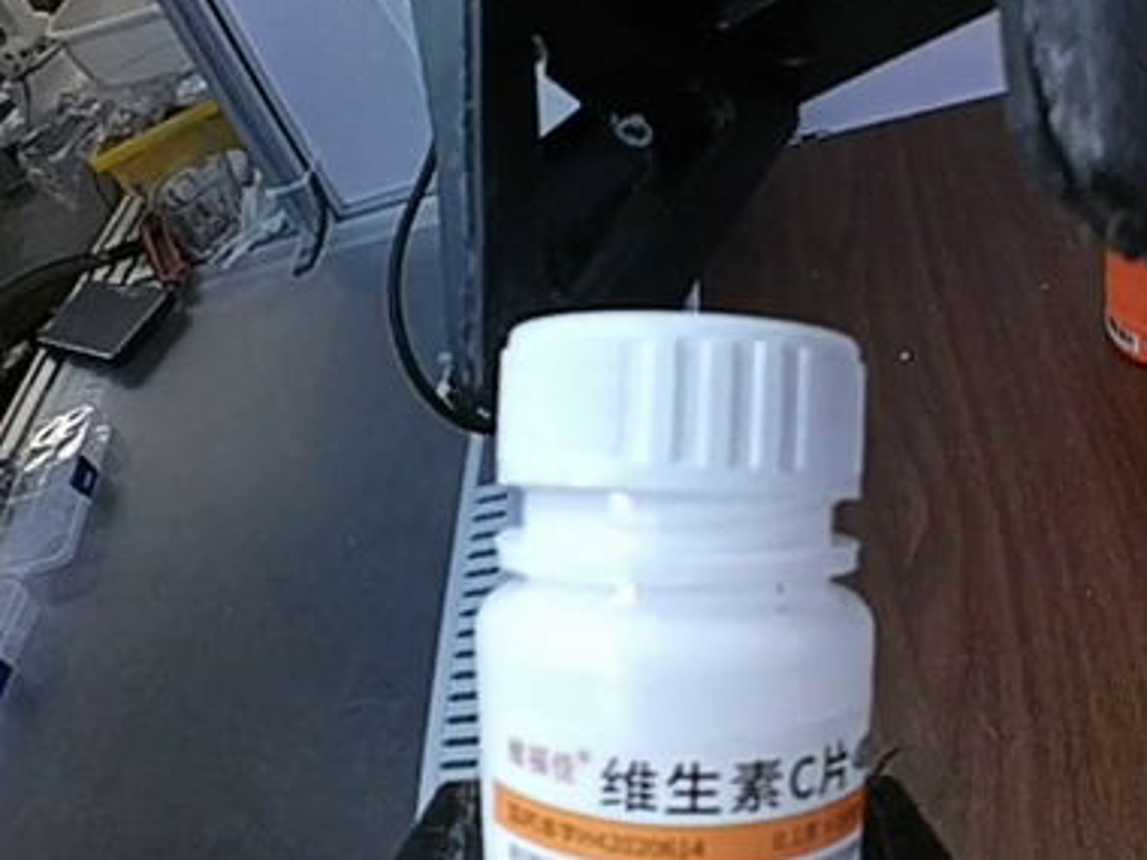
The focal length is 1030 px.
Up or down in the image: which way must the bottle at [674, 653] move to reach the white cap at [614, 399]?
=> up
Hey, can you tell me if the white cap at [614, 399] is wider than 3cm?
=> no
